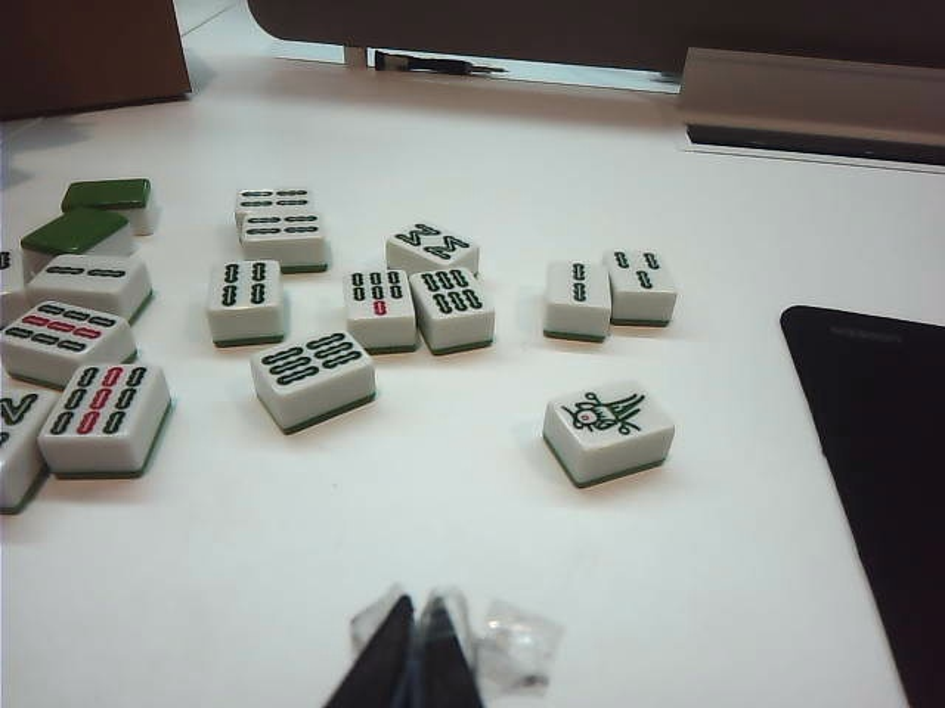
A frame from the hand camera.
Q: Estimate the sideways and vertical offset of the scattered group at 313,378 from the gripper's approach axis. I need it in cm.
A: left by 6 cm, down by 6 cm
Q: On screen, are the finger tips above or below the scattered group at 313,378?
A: below
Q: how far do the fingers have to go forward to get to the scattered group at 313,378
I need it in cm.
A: 17 cm
